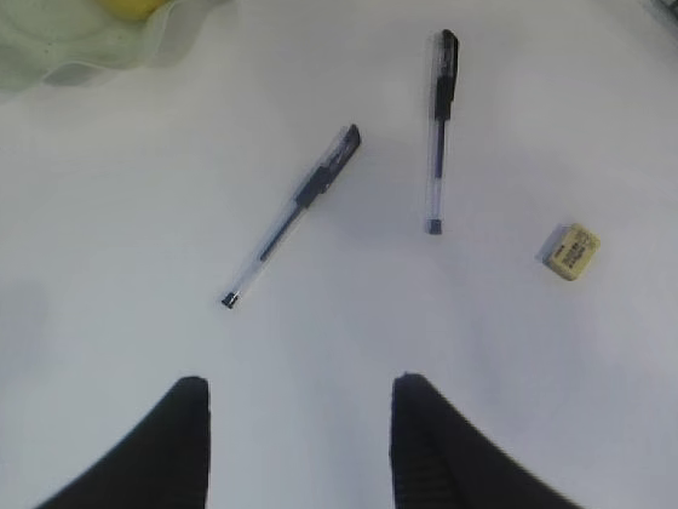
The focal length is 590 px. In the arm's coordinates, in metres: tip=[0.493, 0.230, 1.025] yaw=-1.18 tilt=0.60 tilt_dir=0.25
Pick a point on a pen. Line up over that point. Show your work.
Pen: pixel (345, 144)
Going straight down, the gripper lands at: (258, 404)
Gap right in the image ≈ 0.056 m
Gap up in the image ≈ 0.170 m
Image right, in the arm's axes = (cos(yaw), sin(yaw)) = (cos(-1.18), sin(-1.18)) = (0.381, -0.925)
Image up, in the arm's axes = (-sin(yaw), cos(yaw)) = (0.925, 0.381)
Move = gap right × image right + gap up × image up = 0.056 × (0.381, -0.925) + 0.170 × (0.925, 0.381) = (0.179, 0.013) m
Target = tip + move = (0.493, 0.230) + (0.179, 0.013) = (0.672, 0.243) m
Length of the move = √(0.179² + 0.013²) = 0.179 m
Lined up to begin with (within 0.02 m)? 0.179 ≥ 0.02, so no
